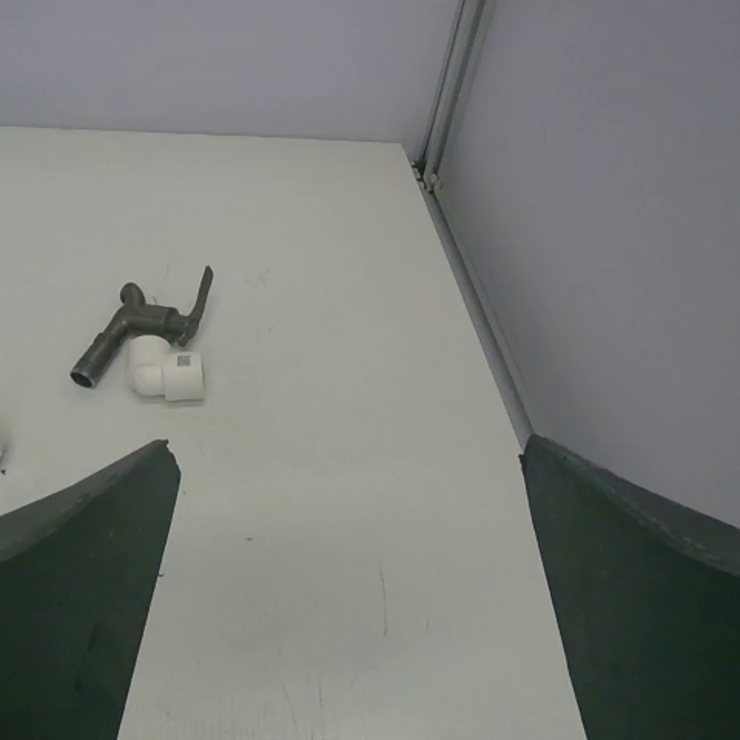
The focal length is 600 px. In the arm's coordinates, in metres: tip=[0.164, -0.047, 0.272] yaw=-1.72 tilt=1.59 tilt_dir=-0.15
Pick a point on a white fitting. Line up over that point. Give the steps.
White fitting: at (159, 370)
Spot straight below the gripper: (286, 698)
Gap right in the image ~ -0.112 m
Gap up in the image ~ 0.211 m
Image right, in the arm's axes = (cos(yaw), sin(yaw)) = (cos(-1.72), sin(-1.72)) = (-0.149, -0.989)
Image up, in the arm's axes = (-sin(yaw), cos(yaw)) = (0.989, -0.149)
Move = gap right * image right + gap up * image up = -0.112 * (-0.149, -0.989) + 0.211 * (0.989, -0.149) = (0.225, 0.079) m
Goal = tip + move = (0.164, -0.047) + (0.225, 0.079) = (0.389, 0.032) m
Length of the move = sqrt(0.225**2 + 0.079**2) = 0.238 m
Lined up already (within 0.02 m)? 0.238 >= 0.02, so no
